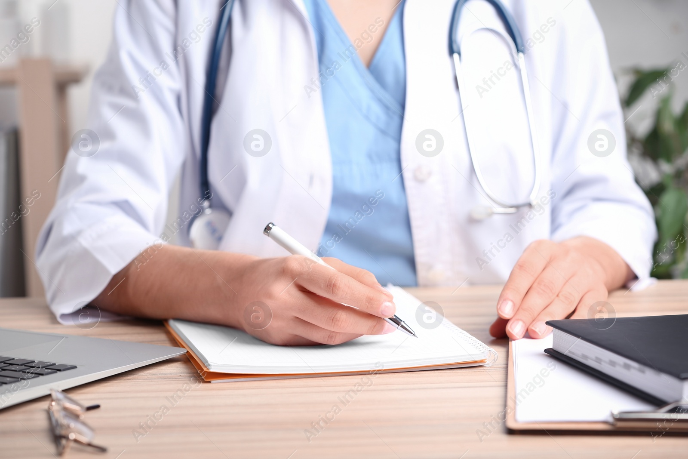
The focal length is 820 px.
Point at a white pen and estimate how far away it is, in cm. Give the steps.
Pixel: (307, 253)
Endpoints: (267, 226), (417, 337)
Size in pixels = √((417 - 267)² + (337 - 226)²) = 187 px
True size ≈ 12.4 cm
Depth = focal length × true size / size in pixels = 820 × 12.4 / 187 = 54.4 cm
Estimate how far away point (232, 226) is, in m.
0.743
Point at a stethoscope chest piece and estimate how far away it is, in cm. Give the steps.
Pixel: (208, 228)
Endpoints: (195, 247), (222, 210)
Size in pixels = √((222 - 195)² + (247 - 210)²) = 46 px
True size ≈ 4.3 cm
Depth = focal length × true size / size in pixels = 820 × 4.3 / 46 = 76.7 cm
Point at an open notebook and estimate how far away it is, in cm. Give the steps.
Pixel: (333, 361)
Endpoints: (191, 355), (490, 349)
Size in pixels = √((490 - 191)² + (355 - 349)²) = 299 px
True size ≈ 18.8 cm
Depth = focal length × true size / size in pixels = 820 × 18.8 / 299 = 51.6 cm
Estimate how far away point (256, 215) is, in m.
0.738
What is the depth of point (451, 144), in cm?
75.5
